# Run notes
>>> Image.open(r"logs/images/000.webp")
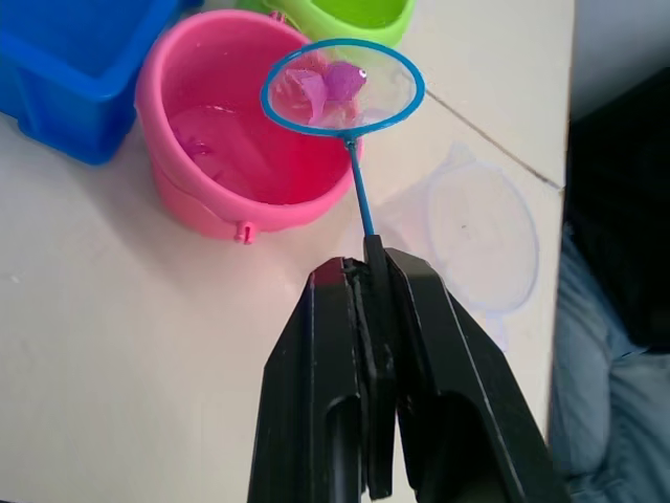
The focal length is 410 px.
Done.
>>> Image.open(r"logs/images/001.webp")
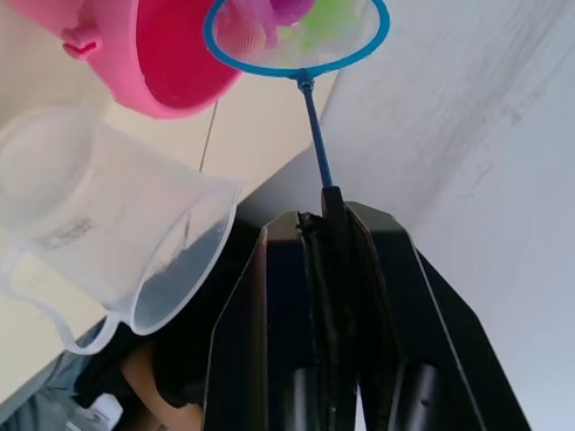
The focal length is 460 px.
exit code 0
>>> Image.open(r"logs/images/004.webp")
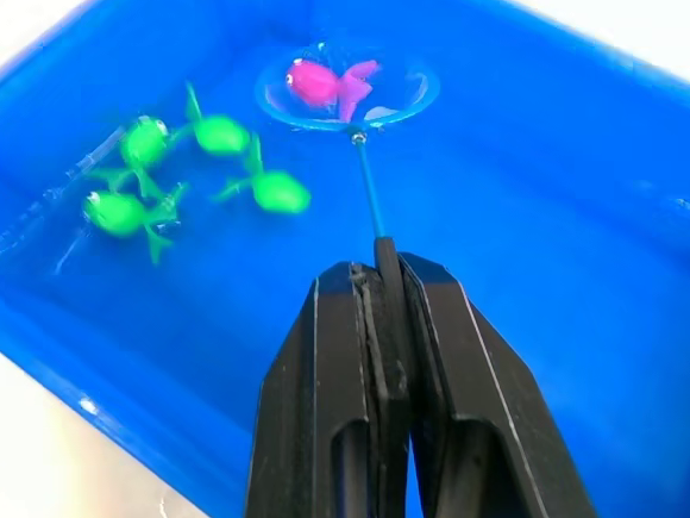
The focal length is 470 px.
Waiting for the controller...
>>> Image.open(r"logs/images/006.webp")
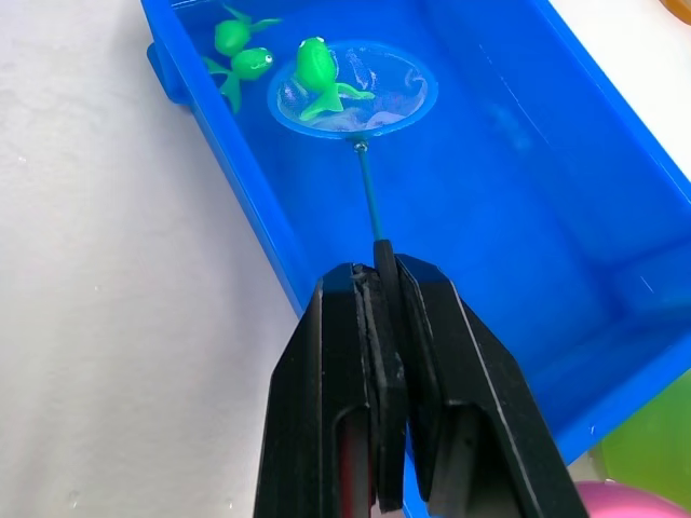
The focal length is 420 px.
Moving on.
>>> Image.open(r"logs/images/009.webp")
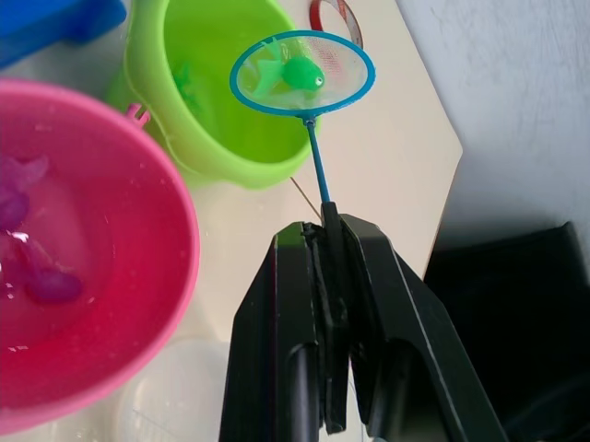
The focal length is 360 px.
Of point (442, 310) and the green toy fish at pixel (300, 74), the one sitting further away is the green toy fish at pixel (300, 74).
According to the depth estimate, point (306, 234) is 8.1 cm from the camera.
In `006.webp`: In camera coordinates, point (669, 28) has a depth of 37.2 cm.
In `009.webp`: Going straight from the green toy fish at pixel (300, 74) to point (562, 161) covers 74.2 cm.
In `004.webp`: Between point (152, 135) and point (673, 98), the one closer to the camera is point (673, 98).
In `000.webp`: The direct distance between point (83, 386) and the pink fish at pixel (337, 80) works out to 20.9 cm.
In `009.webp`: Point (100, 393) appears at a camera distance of 12.4 cm.
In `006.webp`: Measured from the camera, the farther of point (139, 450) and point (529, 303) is point (529, 303).
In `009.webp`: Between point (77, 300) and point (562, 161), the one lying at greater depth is point (562, 161).
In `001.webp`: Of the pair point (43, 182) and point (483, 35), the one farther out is point (483, 35).
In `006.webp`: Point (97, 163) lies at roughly 23.9 cm from the camera.
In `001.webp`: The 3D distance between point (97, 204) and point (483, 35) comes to 67.5 cm.
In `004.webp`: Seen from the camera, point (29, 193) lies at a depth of 19.0 cm.
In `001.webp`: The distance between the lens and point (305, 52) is 19.6 cm.
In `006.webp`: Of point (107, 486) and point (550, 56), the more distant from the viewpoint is point (550, 56).
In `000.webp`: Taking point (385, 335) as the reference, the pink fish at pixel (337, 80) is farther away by 12.5 cm.
